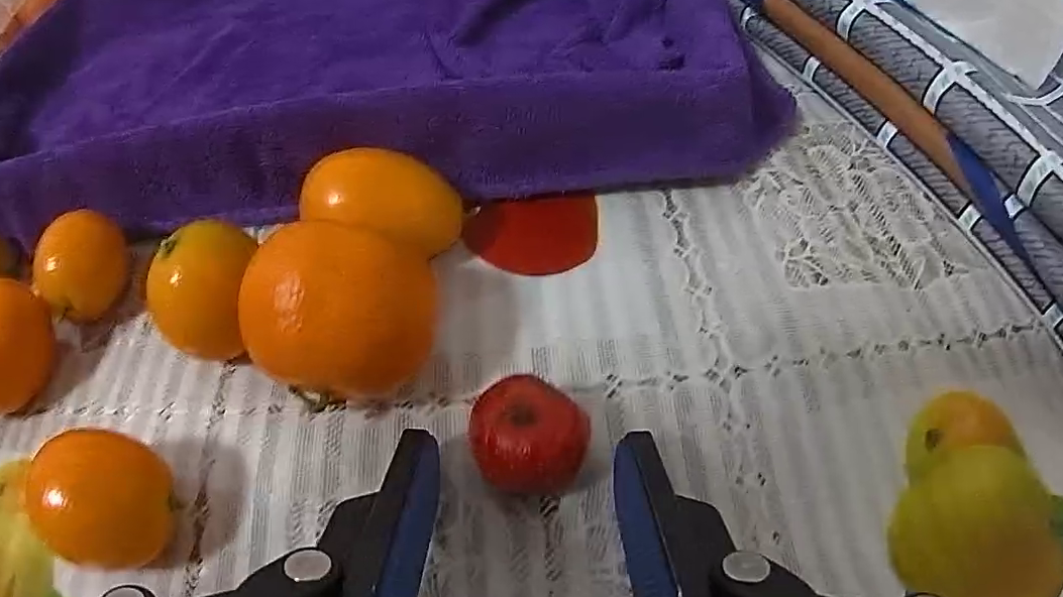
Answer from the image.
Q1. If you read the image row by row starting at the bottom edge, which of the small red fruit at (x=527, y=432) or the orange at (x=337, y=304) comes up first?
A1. The small red fruit.

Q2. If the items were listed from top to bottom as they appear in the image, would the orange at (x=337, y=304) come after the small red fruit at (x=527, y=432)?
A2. No.

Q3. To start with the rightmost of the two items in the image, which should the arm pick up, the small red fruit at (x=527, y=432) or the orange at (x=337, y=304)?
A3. The small red fruit.

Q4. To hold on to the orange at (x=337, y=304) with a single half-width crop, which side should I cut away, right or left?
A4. Right.

